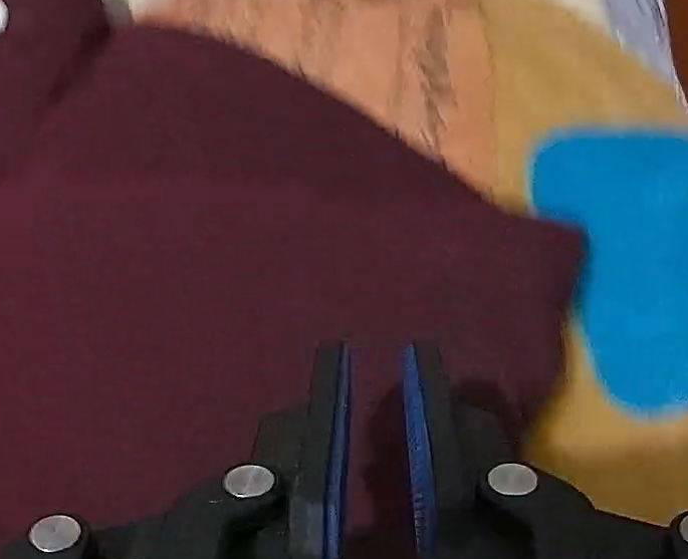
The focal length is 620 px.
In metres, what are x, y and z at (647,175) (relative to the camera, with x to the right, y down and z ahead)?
(0.112, -0.037, 0.207)

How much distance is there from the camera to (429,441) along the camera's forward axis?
0.292 ft

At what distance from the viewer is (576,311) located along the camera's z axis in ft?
0.610

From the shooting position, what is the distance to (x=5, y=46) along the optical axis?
0.248 meters

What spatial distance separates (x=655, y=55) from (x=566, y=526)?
1.475 feet

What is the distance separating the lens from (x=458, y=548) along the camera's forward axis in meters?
0.071

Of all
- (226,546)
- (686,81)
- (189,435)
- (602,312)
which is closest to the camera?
(226,546)

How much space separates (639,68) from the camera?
0.241 m

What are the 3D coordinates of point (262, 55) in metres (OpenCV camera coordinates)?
(-0.031, -0.084, 0.221)

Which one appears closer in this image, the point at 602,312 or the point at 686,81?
the point at 602,312

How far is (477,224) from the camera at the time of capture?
18.2 centimetres

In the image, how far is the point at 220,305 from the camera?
17.7 centimetres

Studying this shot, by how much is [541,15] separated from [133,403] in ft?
0.746

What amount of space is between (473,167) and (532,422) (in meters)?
0.089

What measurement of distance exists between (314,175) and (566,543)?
153 mm

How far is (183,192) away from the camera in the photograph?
0.195 meters

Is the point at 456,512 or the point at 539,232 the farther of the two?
the point at 539,232
